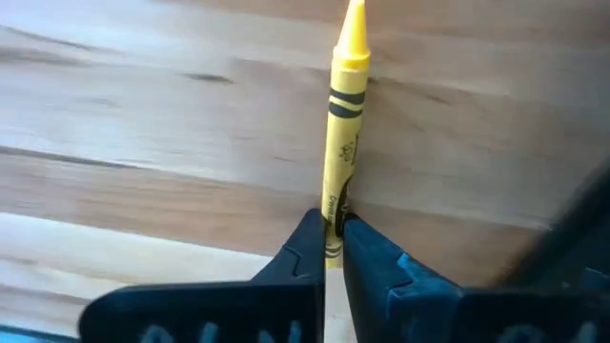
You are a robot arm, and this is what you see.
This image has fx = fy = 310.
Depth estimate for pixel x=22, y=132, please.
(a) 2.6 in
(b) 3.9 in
b
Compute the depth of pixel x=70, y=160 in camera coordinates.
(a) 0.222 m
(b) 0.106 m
b
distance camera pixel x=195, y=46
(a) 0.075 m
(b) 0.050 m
a
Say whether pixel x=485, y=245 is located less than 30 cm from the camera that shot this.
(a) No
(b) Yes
b
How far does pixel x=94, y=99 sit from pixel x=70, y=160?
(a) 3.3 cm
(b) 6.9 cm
a
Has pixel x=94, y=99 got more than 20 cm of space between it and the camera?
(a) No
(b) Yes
a
